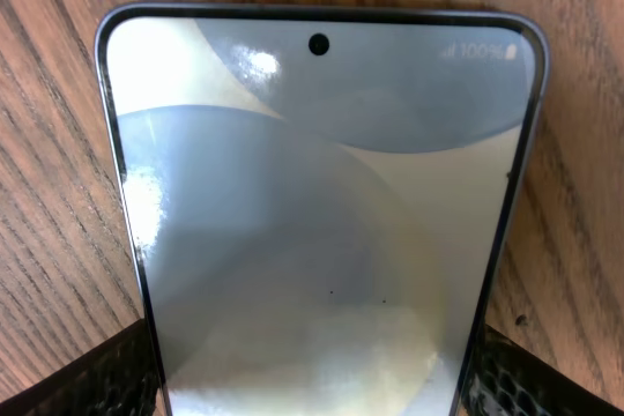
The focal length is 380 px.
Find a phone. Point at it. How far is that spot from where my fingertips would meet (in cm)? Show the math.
Where the fingertips would meet: at (313, 341), depth ≈ 9.5 cm
Phone: at (320, 127), depth ≈ 6.6 cm
Forward = object depth - fingertip depth = 6.6 - 9.5 = -2.9 cm
Right of the fingertips ≈ 0.1 cm
Down from the fingertips ≈ -4.8 cm
Straight-line distance = √(forward² + right² + down²) = √((-2.9)² + 0.1² + (-4.8)²) = 5.6 cm
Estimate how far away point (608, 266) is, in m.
0.089
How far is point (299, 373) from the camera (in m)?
0.089
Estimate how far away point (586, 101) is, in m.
0.074
